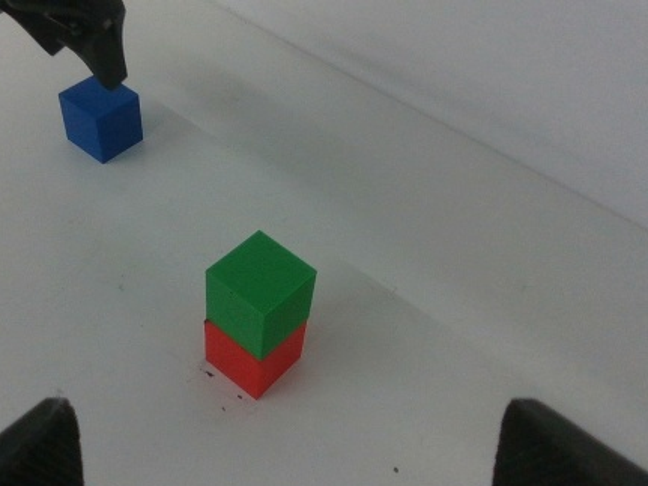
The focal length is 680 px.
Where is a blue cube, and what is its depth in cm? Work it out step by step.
Position in the image: (98, 110)
Edge pixels: (84, 80), (120, 153)
Size in pixels = √((120 - 84)² + (153 - 80)²) = 81 px
True size ≈ 7.2 cm
Depth = focal length × true size / size in pixels = 680 × 7.2 / 81 = 60.4 cm
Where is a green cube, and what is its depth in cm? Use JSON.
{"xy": [259, 283], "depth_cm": 41.0}
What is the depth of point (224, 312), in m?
0.43
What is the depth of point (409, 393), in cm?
50.0
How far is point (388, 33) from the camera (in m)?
0.67
